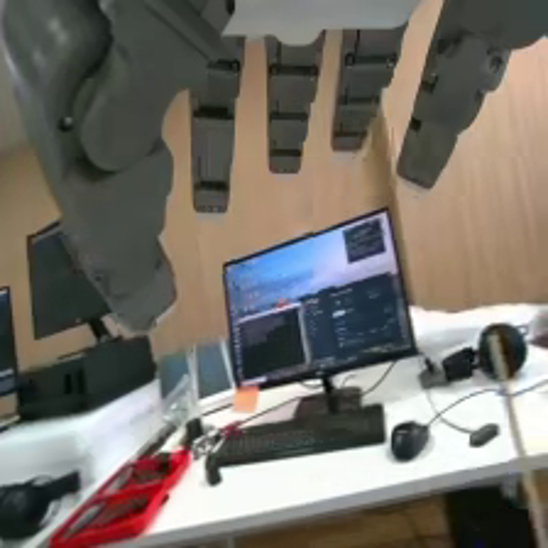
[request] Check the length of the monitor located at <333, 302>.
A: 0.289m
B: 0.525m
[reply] B: 0.525m
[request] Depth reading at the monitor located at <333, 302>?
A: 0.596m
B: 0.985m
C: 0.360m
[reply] B: 0.985m
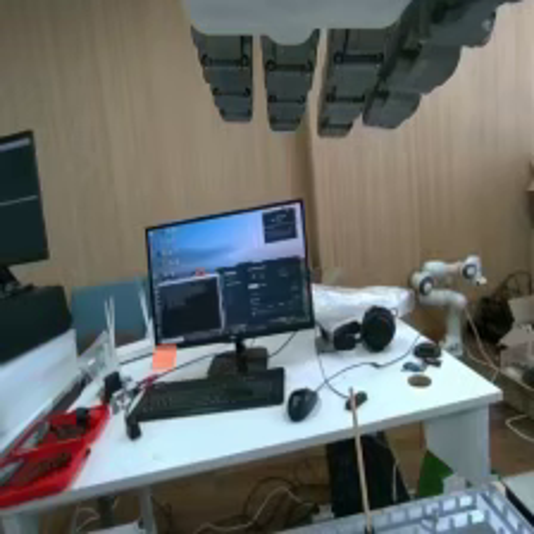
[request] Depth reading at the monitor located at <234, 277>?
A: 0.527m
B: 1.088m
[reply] B: 1.088m
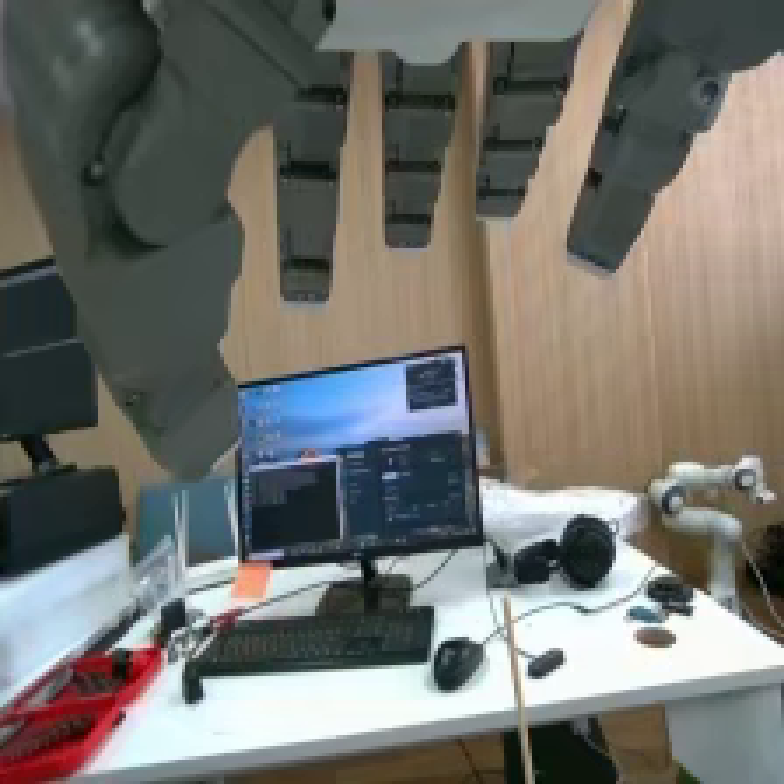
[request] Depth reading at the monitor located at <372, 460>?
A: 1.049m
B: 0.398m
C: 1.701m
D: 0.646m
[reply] A: 1.049m
